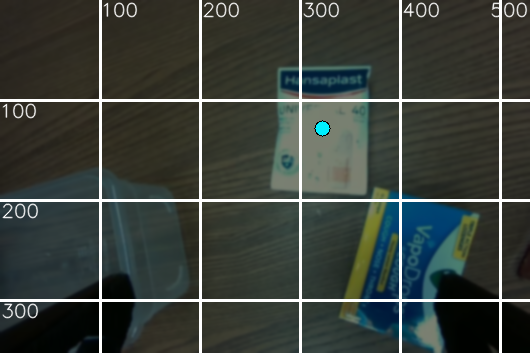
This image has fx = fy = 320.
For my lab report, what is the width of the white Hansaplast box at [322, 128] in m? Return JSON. {"estimate_m": 0.073}
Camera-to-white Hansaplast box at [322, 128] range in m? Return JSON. {"estimate_m": 0.259}
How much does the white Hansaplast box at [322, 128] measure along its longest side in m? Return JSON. {"estimate_m": 0.105}
